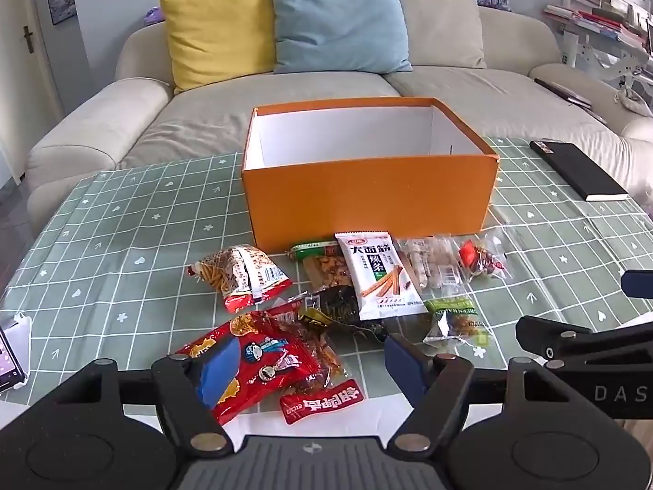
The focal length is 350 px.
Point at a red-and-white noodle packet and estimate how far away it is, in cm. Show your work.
Pixel: (240, 276)
Edges: (217, 253), (263, 302)
Apparent span = sqrt((263 - 217)^2 + (302 - 253)^2) = 67 px
Physical span ≈ 6.9 cm
Distance from the camera = focal length * physical span / apparent span = 350 * 6.9 / 67 = 36.0 cm
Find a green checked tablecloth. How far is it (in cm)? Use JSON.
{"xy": [123, 237], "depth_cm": 46.9}
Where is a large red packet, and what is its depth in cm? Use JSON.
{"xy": [263, 361], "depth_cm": 28.4}
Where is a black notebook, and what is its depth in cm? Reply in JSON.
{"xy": [577, 171], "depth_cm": 50.8}
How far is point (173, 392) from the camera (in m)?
0.077
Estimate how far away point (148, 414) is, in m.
0.267
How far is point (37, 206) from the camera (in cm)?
67.2
